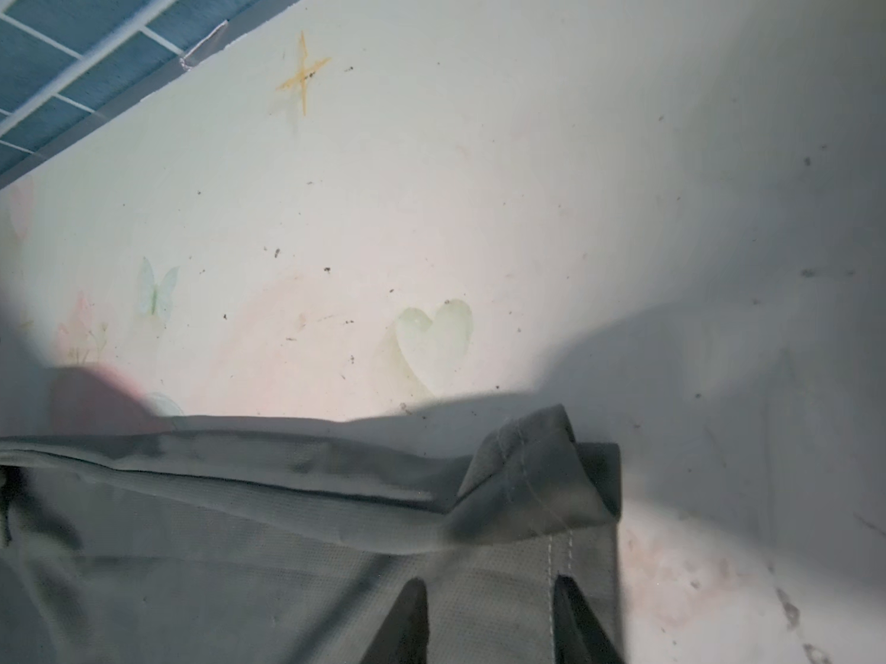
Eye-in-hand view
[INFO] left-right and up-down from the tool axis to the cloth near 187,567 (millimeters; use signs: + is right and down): -151, 91
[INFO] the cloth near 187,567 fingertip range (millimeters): 193
